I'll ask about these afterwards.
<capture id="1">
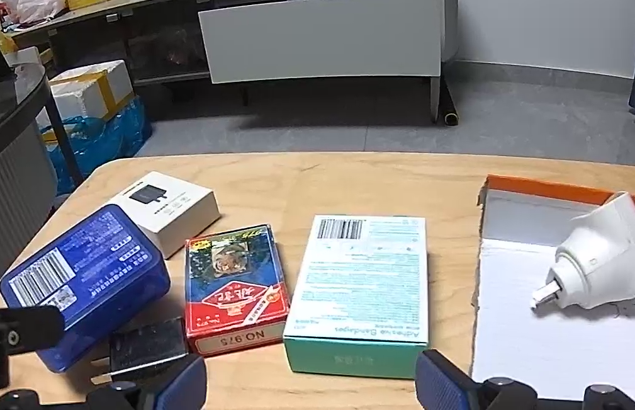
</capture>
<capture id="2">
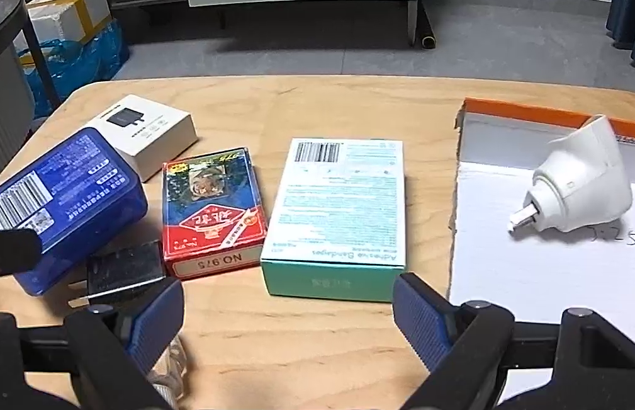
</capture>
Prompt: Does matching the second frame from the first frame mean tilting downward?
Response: Yes.

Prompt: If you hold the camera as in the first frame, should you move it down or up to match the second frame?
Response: Down.

